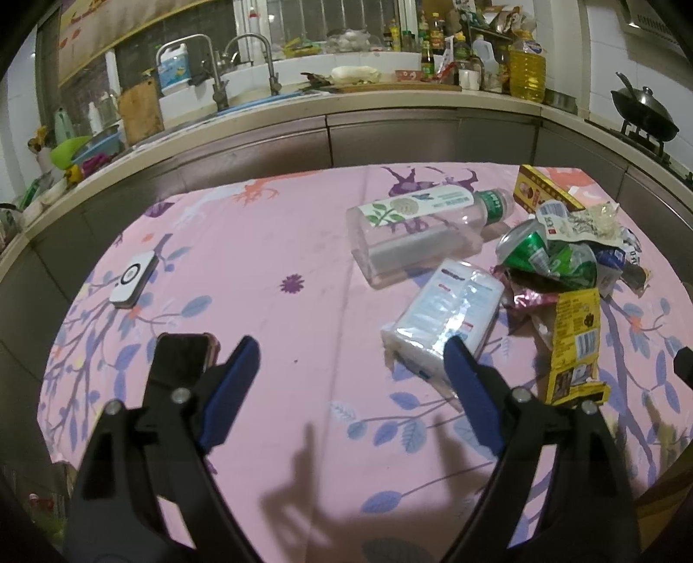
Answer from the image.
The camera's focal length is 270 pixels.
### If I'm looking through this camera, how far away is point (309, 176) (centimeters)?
46.2 centimeters

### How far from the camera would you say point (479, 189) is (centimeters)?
37.4 centimeters

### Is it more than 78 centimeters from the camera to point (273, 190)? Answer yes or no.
No

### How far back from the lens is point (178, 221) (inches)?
15.7 inches

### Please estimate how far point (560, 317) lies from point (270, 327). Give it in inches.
9.2 inches

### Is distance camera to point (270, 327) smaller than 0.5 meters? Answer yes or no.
Yes

